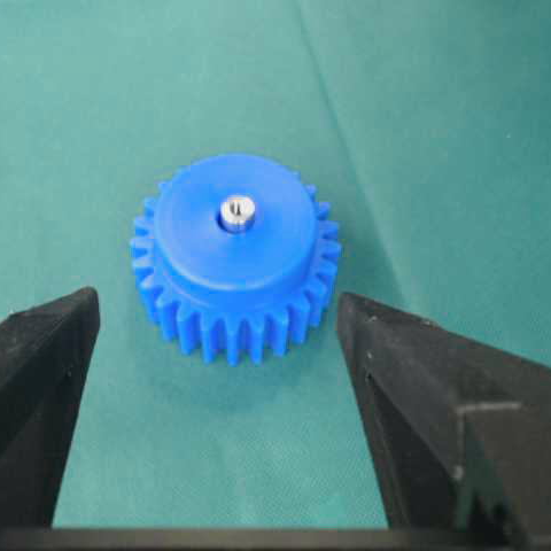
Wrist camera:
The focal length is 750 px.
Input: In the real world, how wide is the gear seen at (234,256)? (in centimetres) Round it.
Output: Something like 8 centimetres.
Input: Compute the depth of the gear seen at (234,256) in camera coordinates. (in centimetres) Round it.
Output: 26 centimetres.
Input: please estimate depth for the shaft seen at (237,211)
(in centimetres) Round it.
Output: 27 centimetres.
